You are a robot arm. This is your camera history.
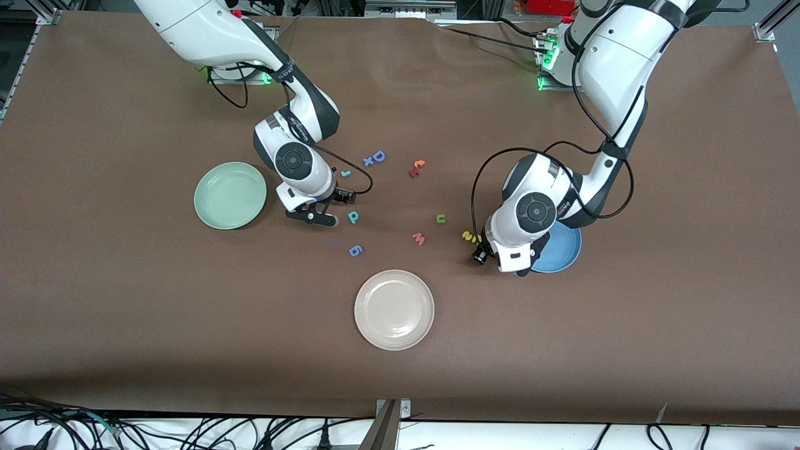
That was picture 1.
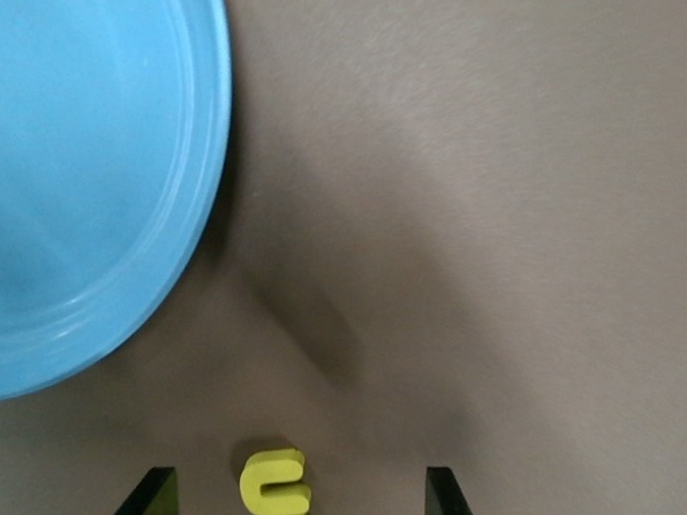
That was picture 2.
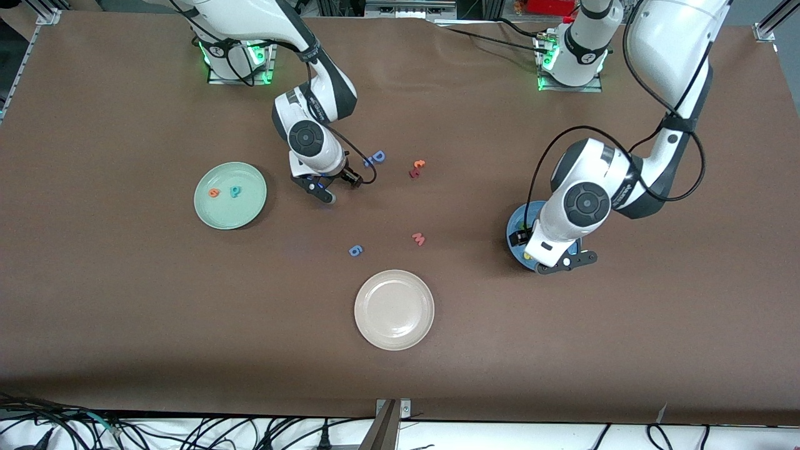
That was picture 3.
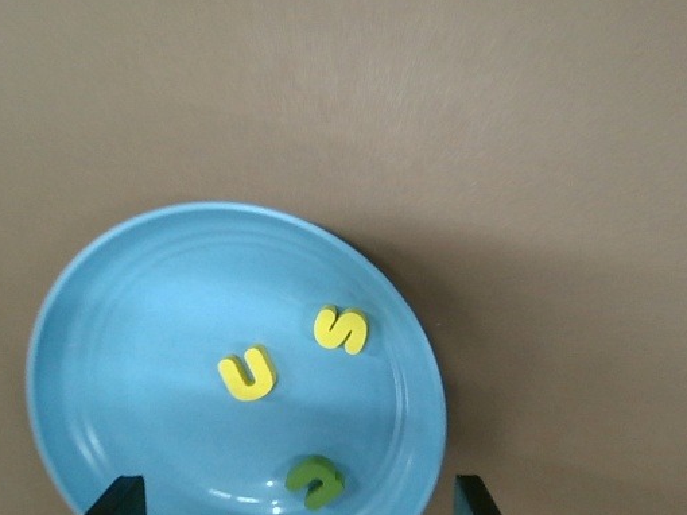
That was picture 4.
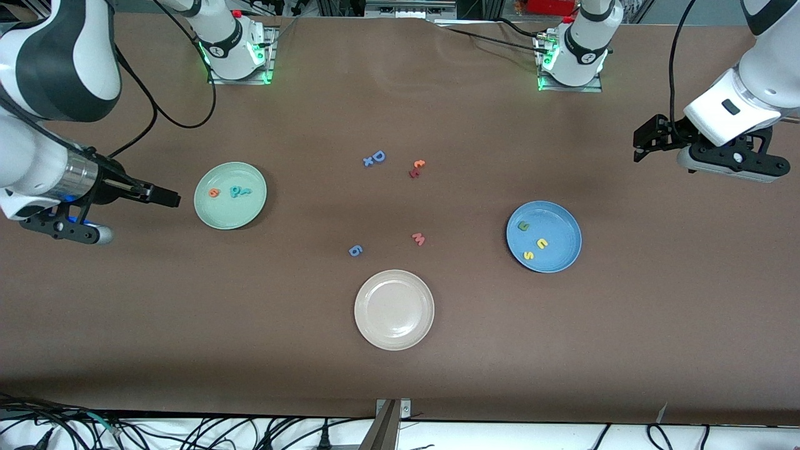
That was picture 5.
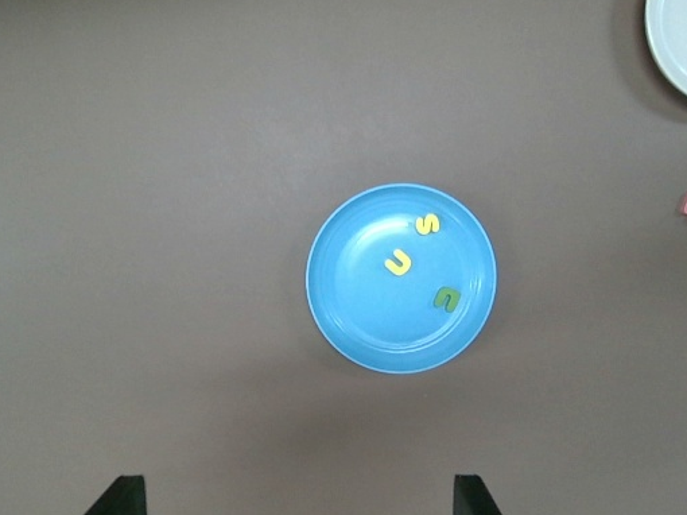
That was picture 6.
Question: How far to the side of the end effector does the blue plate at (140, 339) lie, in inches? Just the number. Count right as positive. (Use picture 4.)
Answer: -3.3

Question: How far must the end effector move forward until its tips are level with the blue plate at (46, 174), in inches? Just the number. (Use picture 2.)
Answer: 0.3

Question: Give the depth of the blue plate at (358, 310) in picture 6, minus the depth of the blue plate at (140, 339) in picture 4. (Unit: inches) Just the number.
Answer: 12.0

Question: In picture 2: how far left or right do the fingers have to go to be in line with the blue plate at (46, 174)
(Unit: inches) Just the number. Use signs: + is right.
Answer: -3.2

